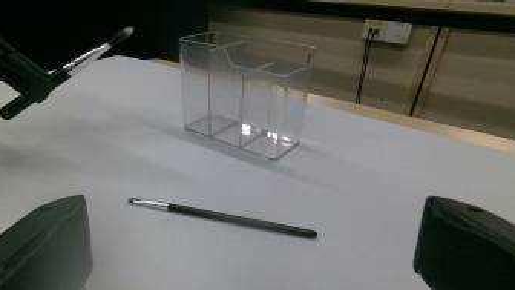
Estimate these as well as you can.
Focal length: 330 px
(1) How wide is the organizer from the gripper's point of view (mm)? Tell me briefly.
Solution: Maybe 132 mm.
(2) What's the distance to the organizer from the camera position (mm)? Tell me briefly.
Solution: Roughly 305 mm from the viewpoint.
